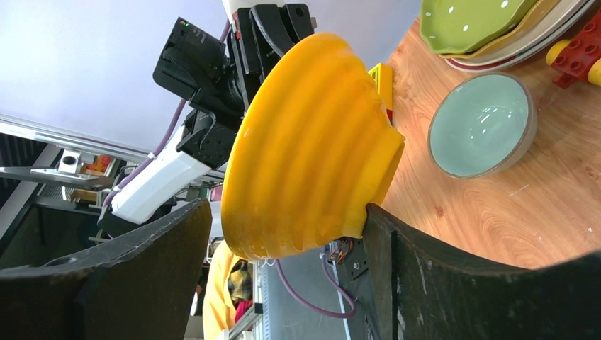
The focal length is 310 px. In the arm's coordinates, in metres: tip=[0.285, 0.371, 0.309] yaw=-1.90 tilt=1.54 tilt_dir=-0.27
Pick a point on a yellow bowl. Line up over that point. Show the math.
Yellow bowl: at (318, 150)
Where the gripper would land: (587, 283)
Gap right in the picture ≈ 0.040 m (as if seen from straight overhead; perspective puts the point's pixel left of the landing spot)
Gap up in the picture ≈ 0.003 m
Picture right, in the arm's axes = (cos(yaw), sin(yaw)) = (cos(-1.90), sin(-1.90)) = (-0.323, -0.946)
Picture up, in the arm's axes = (-sin(yaw), cos(yaw)) = (0.946, -0.323)
Move = gap right × picture right + gap up × picture up = 0.040 × (-0.323, -0.946) + 0.003 × (0.946, -0.323) = (-0.010, -0.039) m
New position = tip + move = (0.285, 0.371) + (-0.010, -0.039) = (0.275, 0.332) m
Distance to move = √((-0.010)² + (-0.039)²) = 0.040 m
Already lined up (within 0.02 m)? 0.040 ≥ 0.02, so no
